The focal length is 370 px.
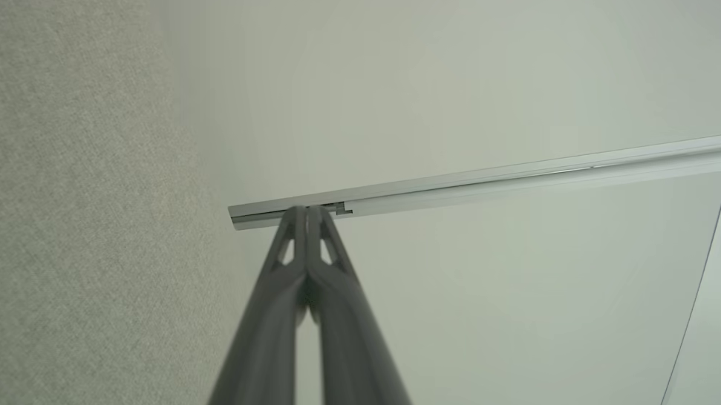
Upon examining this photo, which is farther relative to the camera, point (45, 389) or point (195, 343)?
point (195, 343)

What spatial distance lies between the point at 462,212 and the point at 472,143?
0.15 meters

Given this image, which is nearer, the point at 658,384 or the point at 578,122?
the point at 578,122

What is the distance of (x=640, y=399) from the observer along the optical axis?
109.9cm

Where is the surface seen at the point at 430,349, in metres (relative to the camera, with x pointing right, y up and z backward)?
(0.177, -0.379, -0.970)

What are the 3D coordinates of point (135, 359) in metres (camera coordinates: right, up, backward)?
(-0.142, -0.101, -0.216)

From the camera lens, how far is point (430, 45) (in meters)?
0.64

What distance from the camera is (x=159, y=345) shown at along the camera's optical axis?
242mm

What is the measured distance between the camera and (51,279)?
0.16 meters

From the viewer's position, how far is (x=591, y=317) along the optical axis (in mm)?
945

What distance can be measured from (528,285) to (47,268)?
921mm

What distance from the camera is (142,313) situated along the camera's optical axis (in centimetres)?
22.9

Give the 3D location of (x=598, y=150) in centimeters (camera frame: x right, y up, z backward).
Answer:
(45.9, 10.1, -75.1)

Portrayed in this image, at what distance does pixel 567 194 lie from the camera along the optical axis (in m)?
0.79

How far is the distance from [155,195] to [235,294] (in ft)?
0.55

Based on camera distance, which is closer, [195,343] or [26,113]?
[26,113]

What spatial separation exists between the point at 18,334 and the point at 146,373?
99mm

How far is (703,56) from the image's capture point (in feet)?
2.24

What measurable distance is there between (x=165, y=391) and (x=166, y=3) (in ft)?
2.03

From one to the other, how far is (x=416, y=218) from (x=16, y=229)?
2.320 feet

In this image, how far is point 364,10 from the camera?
0.61 meters

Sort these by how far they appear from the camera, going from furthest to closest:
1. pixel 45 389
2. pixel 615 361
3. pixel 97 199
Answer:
pixel 615 361 → pixel 97 199 → pixel 45 389

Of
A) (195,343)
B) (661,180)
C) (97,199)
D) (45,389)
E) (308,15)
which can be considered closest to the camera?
(45,389)
